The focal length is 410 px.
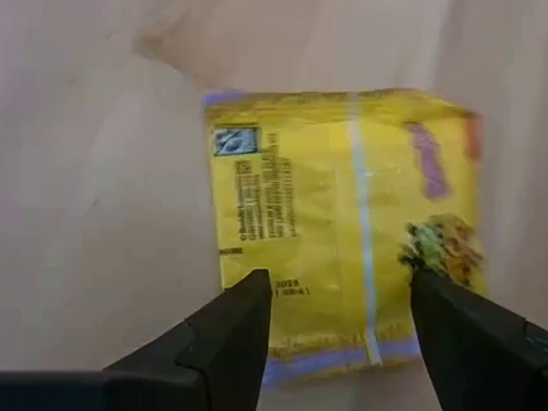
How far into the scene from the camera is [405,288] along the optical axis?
110mm

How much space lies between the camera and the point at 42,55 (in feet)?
0.38

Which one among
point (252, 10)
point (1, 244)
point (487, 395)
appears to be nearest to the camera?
point (487, 395)

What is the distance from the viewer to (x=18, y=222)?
10.7 centimetres

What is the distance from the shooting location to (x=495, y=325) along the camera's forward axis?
0.226ft

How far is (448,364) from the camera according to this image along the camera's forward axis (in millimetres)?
80

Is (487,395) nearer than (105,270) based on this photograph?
Yes

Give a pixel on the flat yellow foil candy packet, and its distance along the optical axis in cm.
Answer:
(346, 224), 10.9 cm

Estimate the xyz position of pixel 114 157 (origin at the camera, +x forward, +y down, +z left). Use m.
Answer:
(0.114, -0.013, 0.043)

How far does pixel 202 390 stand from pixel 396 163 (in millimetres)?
81

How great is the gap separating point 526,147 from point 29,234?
163 millimetres

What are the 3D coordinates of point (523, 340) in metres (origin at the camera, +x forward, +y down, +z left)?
(0.063, 0.022, -0.041)

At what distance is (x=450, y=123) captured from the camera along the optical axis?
0.12m

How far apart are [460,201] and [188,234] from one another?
79 mm

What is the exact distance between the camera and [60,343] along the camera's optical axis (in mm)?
104

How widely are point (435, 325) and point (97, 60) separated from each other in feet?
0.37

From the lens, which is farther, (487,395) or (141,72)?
(141,72)

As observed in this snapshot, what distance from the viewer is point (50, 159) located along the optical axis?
0.11m
